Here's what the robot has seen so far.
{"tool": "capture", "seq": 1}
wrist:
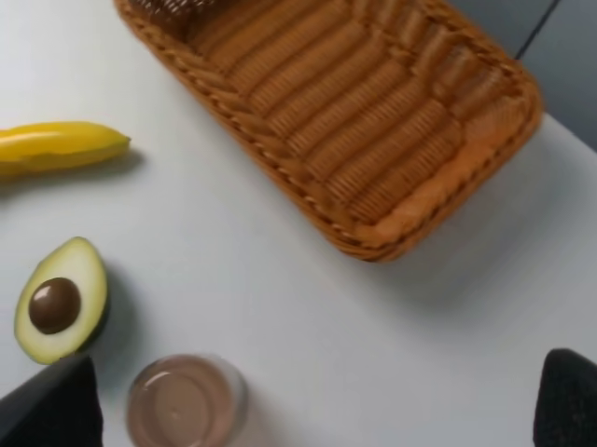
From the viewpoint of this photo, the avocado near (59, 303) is 0.391 m away.
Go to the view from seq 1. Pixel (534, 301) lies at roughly 0.458 m from the camera.
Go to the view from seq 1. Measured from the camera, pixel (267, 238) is 0.459 m away.
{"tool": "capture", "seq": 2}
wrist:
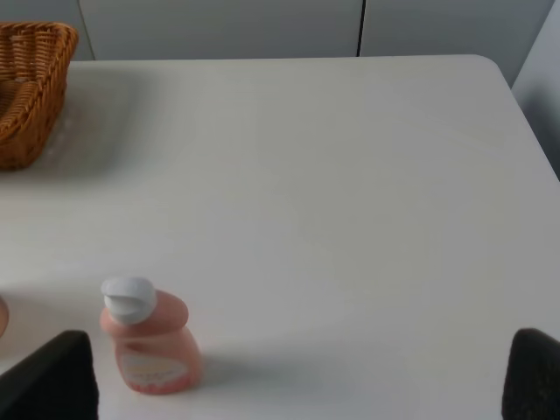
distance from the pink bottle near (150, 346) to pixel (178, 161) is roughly 0.241 m
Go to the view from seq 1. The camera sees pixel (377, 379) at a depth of 0.436 m.
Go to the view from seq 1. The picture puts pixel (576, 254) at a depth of 0.471 m.
